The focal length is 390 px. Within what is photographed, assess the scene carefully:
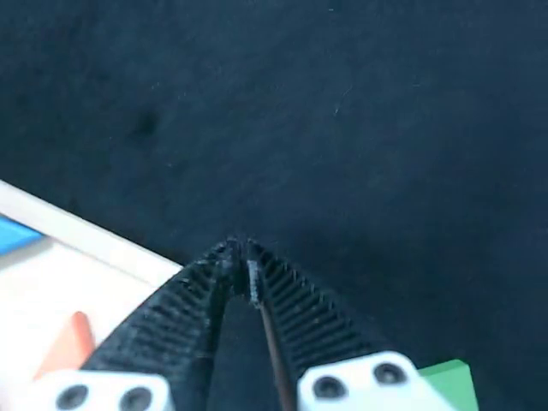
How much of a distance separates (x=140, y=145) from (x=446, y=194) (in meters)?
0.13

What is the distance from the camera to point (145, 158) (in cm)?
15.9

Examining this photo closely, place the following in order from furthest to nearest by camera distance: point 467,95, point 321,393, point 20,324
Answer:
1. point 467,95
2. point 20,324
3. point 321,393

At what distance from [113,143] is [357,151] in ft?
0.34

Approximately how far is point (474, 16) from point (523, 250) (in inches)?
4.35

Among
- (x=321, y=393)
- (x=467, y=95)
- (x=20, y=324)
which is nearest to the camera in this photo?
(x=321, y=393)

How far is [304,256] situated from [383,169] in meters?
0.05

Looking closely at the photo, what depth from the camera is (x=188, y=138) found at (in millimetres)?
162

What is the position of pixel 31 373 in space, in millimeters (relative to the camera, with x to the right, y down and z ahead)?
(-90, 66, 146)

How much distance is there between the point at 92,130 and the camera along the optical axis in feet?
0.52

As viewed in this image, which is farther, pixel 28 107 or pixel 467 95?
pixel 467 95

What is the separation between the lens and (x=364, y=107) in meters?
0.17

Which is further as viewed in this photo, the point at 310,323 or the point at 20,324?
the point at 20,324

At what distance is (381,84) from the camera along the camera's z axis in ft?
0.57

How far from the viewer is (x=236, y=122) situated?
0.17 m

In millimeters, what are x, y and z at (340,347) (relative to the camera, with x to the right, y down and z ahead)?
(16, 32, 85)

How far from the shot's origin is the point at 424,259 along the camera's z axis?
0.17m

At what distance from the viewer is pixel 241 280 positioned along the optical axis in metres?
0.12

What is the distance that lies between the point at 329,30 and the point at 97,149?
0.367 feet

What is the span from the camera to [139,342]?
0.283ft

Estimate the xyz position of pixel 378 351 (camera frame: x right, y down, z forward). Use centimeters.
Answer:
(2.4, 3.3, 8.4)

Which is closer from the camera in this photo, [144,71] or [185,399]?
[185,399]

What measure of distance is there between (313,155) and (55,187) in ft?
0.35
